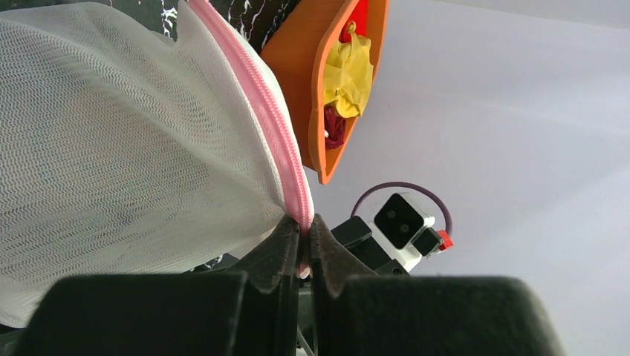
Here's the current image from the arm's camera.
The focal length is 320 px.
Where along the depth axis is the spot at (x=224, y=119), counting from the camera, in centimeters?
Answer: About 13.9 centimeters.
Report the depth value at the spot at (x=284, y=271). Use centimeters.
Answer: About 8.0 centimeters.
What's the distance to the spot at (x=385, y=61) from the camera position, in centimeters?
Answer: About 81.2 centimeters.
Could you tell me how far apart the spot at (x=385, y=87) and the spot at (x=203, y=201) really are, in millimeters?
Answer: About 725 millimeters.
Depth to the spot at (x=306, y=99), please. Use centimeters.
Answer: About 42.3 centimeters.
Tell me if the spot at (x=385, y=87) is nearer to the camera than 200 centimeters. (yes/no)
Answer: Yes.
